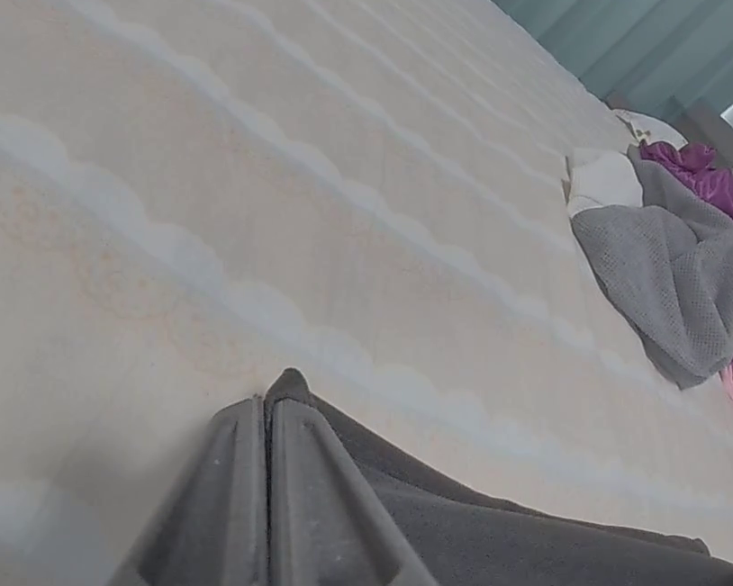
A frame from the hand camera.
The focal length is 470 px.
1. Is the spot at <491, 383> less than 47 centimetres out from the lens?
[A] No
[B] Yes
[B] Yes
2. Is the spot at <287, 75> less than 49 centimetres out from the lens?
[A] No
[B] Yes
[B] Yes
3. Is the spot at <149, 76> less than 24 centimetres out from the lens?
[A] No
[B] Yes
[B] Yes
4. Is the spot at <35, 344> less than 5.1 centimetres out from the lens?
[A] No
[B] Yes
[A] No
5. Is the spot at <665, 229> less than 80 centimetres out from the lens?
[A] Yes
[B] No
[A] Yes
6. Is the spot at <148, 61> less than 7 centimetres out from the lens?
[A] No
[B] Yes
[A] No
